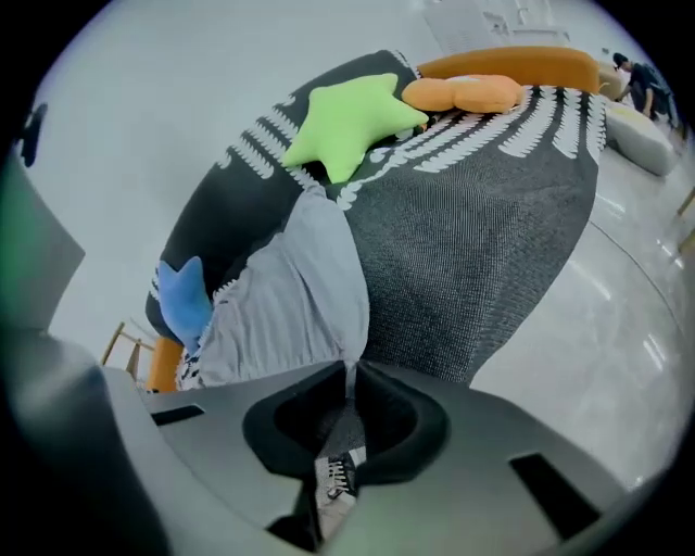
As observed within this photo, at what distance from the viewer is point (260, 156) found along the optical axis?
37.9 cm

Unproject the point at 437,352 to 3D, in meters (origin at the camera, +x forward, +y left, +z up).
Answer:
(0.118, -0.071, -0.061)

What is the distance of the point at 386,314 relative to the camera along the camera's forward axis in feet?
0.51

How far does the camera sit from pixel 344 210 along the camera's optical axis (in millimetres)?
238

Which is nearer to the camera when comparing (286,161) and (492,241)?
(492,241)

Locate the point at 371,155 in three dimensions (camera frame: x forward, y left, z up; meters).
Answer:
(0.295, -0.044, 0.257)

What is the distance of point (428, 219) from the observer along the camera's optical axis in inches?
6.23

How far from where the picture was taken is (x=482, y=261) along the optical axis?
117mm

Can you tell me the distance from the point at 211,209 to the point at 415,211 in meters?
0.58

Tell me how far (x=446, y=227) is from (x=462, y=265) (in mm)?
42

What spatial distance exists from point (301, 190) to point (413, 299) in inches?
19.27

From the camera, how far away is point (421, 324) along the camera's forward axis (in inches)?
5.23

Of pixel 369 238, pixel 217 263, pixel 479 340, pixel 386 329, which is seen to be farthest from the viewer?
pixel 217 263

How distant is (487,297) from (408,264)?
7.7 centimetres

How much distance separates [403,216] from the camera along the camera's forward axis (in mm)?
180

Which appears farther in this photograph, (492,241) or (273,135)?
(273,135)

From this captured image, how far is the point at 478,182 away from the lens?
0.461 ft
